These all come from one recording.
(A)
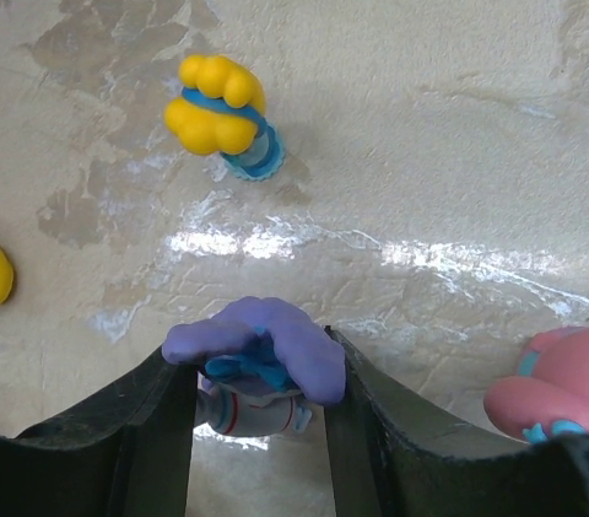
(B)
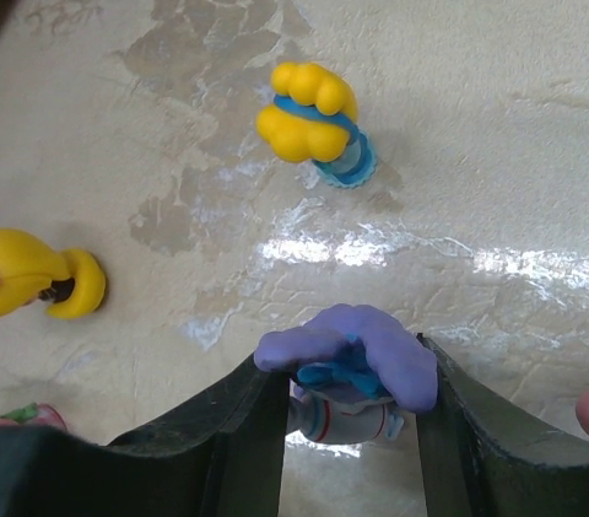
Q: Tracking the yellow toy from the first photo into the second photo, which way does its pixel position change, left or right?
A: right
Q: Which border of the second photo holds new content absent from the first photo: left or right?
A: left
